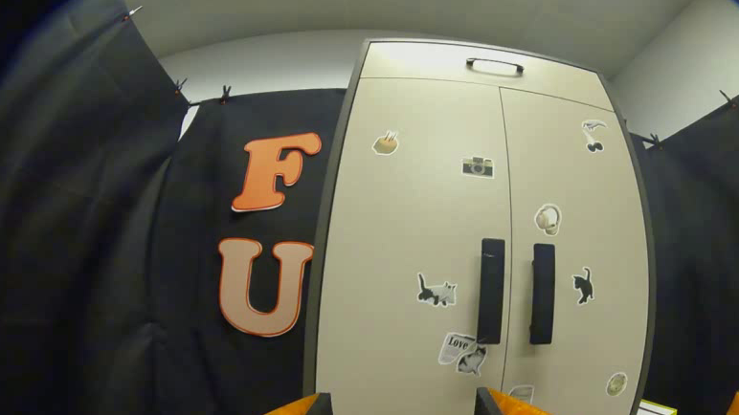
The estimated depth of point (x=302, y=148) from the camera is 1052mm.
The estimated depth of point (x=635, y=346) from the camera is 283mm.
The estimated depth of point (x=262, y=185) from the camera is 998mm.
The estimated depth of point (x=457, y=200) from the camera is 404mm.
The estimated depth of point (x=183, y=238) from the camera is 891mm.
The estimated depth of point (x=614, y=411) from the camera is 244mm.
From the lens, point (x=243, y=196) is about 983mm away.
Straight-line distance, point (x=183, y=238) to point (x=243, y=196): 264mm.
